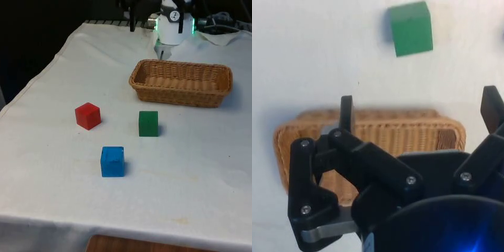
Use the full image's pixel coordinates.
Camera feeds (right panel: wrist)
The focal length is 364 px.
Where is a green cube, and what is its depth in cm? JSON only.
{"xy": [411, 29], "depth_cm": 47.1}
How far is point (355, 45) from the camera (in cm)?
53.2
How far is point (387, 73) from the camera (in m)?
0.562
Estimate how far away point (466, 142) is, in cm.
65.8
